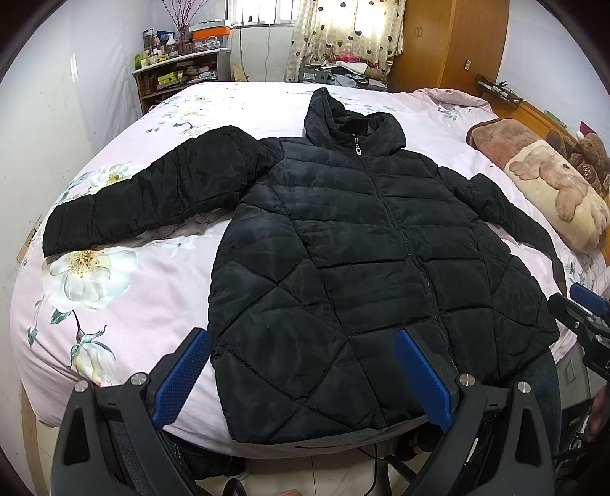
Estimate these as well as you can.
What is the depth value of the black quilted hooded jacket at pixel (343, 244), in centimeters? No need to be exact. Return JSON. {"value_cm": 27}
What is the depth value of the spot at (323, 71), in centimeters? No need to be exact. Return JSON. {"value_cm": 135}
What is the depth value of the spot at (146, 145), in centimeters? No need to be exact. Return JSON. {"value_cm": 42}
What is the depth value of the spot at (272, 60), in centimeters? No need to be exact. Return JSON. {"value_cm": 142}
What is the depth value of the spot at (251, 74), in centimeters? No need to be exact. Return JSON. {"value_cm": 150}
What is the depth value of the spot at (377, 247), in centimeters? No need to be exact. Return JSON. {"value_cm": 28}
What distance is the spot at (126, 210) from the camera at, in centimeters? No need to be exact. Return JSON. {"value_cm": 27}
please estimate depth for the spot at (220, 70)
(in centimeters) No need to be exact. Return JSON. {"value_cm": 122}
